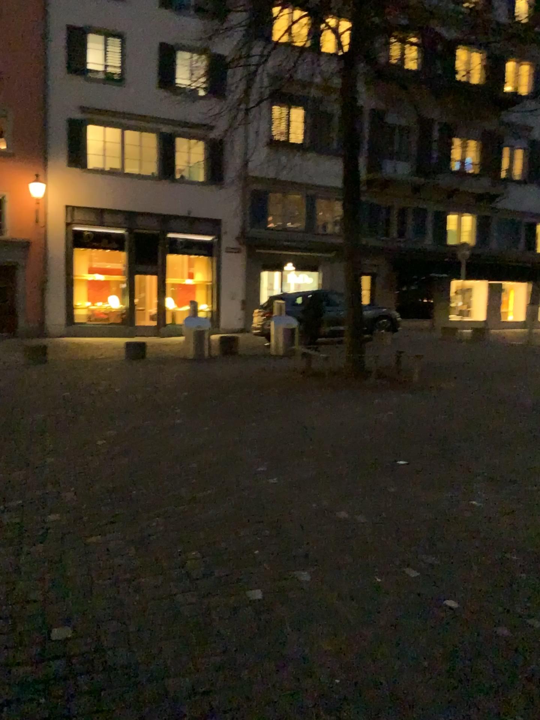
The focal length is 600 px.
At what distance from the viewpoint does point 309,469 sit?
4430mm

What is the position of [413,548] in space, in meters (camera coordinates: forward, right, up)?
(3.08, 0.75, -1.02)

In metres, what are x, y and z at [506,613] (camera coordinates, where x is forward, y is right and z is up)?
(2.47, 0.98, -1.08)

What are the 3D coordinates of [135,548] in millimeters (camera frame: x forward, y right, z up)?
(2992, -672, -986)

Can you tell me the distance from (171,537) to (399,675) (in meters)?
1.46

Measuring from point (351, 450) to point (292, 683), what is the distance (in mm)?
3046

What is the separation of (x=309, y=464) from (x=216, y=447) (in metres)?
0.84

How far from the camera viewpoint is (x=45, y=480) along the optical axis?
3.99m

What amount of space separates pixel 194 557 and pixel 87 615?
2.11 feet

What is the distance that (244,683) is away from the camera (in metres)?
2.01

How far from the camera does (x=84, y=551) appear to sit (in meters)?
2.95

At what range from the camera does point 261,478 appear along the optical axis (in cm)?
421

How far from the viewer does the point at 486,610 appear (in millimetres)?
2488

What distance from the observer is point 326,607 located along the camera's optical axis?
2.49 m

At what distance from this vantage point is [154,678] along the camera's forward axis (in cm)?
203

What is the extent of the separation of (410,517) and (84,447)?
8.67ft

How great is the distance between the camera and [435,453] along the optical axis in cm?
493
